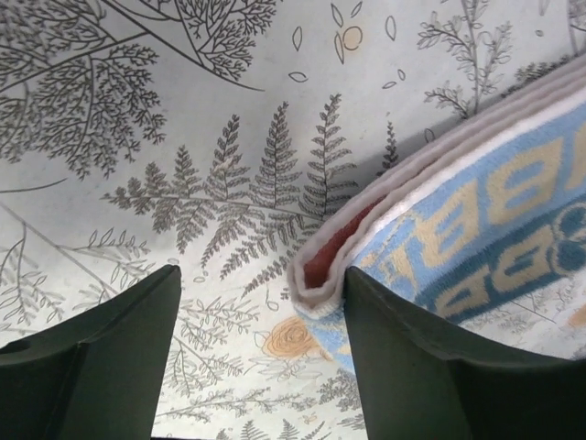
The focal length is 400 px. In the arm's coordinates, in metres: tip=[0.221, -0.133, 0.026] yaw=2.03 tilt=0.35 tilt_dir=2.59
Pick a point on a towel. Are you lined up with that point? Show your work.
Towel: at (509, 208)
Spot straight below the gripper: (243, 234)
Offset right in the picture ~ 0.123 m
Offset up in the picture ~ -0.001 m
Picture right, in the arm's axes = (cos(yaw), sin(yaw)) = (cos(2.03), sin(2.03)) = (-0.443, 0.896)
Picture up, in the arm's axes = (-sin(yaw), cos(yaw)) = (-0.896, -0.443)
Move = offset right * picture right + offset up * picture up = 0.123 * (-0.443, 0.896) + (-0.001) * (-0.896, -0.443) = (-0.054, 0.111) m
Target = tip + move = (0.221, -0.133) + (-0.054, 0.111) = (0.167, -0.022) m
Length of the move = sqrt((-0.054)**2 + 0.111**2) = 0.123 m
Lined up (within 0.02 m)? 0.123 >= 0.02, so no
